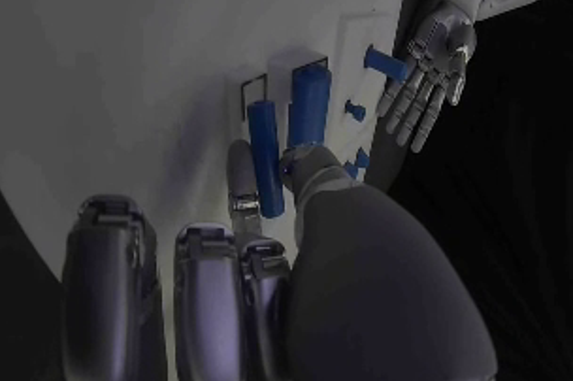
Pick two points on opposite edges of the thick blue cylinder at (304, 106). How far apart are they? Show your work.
Actual span: about 2.4 cm
Edges: (291, 105), (327, 108)
Span in pixels = sqrt((327 - 291)^2 + (108 - 105)^2) = 36 px
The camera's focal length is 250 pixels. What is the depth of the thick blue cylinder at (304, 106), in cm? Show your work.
Depth = focal length * actual span / span in pixels = 250 * 2.4 / 36 = 16.7 cm
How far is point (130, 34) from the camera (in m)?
0.081
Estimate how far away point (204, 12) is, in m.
0.104
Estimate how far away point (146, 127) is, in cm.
10.3
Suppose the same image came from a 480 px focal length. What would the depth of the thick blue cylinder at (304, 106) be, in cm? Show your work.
Depth = focal length * actual span / span in pixels = 480 * 2.4 / 36 = 32.0 cm
